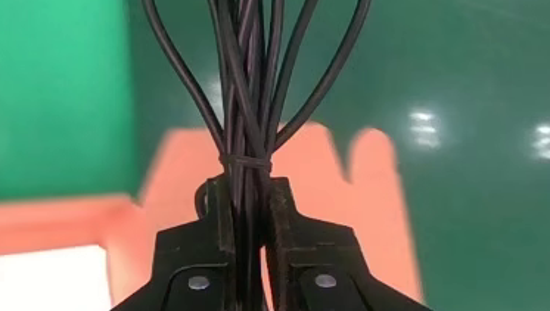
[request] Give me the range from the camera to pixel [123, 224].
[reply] 40 centimetres
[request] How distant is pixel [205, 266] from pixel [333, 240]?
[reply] 3 centimetres
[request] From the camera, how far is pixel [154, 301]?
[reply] 11 centimetres
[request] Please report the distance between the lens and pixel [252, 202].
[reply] 15 centimetres
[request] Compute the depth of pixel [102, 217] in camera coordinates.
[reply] 40 centimetres
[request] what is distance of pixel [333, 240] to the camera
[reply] 13 centimetres
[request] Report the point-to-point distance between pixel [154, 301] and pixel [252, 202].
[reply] 4 centimetres
